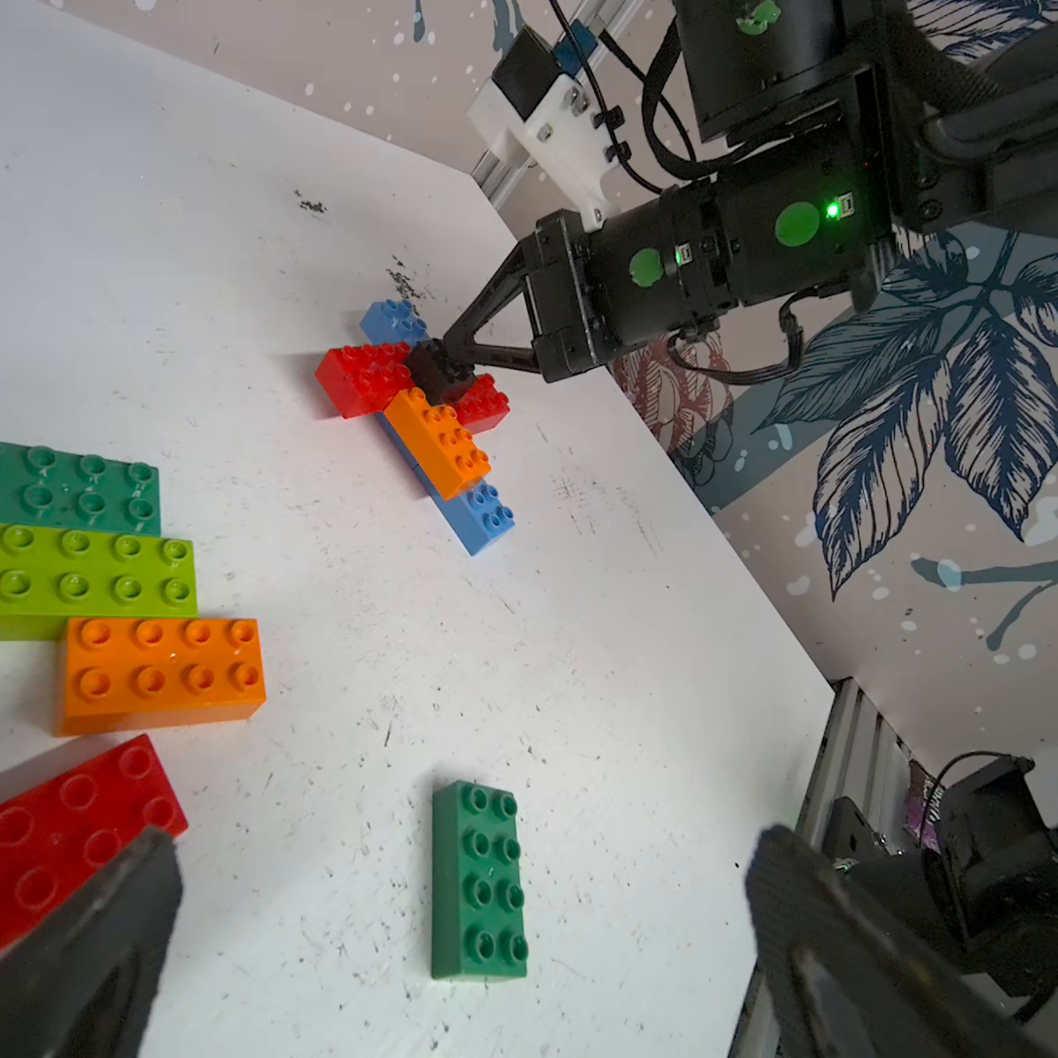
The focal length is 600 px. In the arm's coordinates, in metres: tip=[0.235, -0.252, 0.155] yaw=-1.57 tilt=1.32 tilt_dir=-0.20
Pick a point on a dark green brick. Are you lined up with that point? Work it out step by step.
Dark green brick: at (480, 949)
Spot straight below the gripper: (178, 991)
Error right in the picture ≈ 0.102 m
Error up in the picture ≈ 0.019 m
Picture right, in the arm's axes = (cos(yaw), sin(yaw)) = (cos(-1.57), sin(-1.57)) = (0.001, -1.000)
Picture up, in the arm's axes = (-sin(yaw), cos(yaw)) = (1.000, 0.001)
Move = error right × picture right + error up × picture up = 0.102 × (0.001, -1.000) + 0.019 × (1.000, 0.001) = (0.019, -0.102) m
Target = tip + move = (0.235, -0.252) + (0.019, -0.102) = (0.254, -0.354) m
Length of the move = √(0.019² + (-0.102)²) = 0.104 m
Lined up (within 0.02 m)? 0.104 ≥ 0.02, so no
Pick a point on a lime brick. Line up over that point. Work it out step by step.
Lime brick: at (56, 575)
Spot straight below the gripper: (178, 991)
Error right in the picture ≈ -0.079 m
Error up in the picture ≈ 0.098 m
Picture right, in the arm's axes = (cos(yaw), sin(yaw)) = (cos(-1.57), sin(-1.57)) = (0.001, -1.000)
Picture up, in the arm's axes = (-sin(yaw), cos(yaw)) = (1.000, 0.001)
Move = error right × picture right + error up × picture up = -0.079 × (0.001, -1.000) + 0.098 × (1.000, 0.001) = (0.098, 0.079) m
Target = tip + move = (0.235, -0.252) + (0.098, 0.079) = (0.333, -0.173) m
Length of the move = √(0.098² + 0.079²) = 0.126 m
Lined up before moving (within 0.02 m)? 0.126 ≥ 0.02, so no
